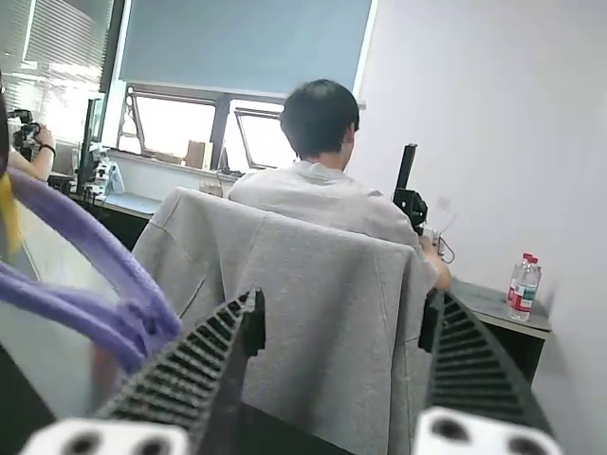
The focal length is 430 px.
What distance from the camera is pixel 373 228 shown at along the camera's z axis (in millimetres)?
701

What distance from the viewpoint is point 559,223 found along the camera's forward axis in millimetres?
1559

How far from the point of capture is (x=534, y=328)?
1260 mm

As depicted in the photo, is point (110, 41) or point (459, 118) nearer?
point (459, 118)

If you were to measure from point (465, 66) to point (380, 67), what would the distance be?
1.185ft

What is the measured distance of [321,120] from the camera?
2.722ft

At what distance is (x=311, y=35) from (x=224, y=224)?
174.2cm

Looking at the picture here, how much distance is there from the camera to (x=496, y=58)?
1702 mm

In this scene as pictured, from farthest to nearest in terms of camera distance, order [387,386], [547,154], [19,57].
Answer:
[19,57]
[547,154]
[387,386]

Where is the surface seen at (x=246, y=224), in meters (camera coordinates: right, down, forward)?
(-0.079, 0.000, 0.655)

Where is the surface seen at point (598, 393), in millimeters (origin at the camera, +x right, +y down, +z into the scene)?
(864, 488, 1228)

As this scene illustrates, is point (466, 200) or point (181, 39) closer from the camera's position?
point (466, 200)

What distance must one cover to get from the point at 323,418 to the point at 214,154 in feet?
6.279

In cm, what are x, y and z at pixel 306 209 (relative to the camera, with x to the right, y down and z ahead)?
(1.5, -2.5, 72.0)

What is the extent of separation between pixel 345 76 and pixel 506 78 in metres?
0.704

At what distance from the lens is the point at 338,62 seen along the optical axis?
2.066 m

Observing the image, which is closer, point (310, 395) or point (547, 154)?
point (310, 395)

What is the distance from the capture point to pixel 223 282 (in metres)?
0.658

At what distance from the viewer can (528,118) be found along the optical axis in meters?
1.638

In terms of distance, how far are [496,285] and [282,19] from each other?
162.0cm

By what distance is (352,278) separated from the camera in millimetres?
619

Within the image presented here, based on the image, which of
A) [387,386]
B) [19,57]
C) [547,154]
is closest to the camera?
[387,386]

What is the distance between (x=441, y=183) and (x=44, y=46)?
2.310 meters
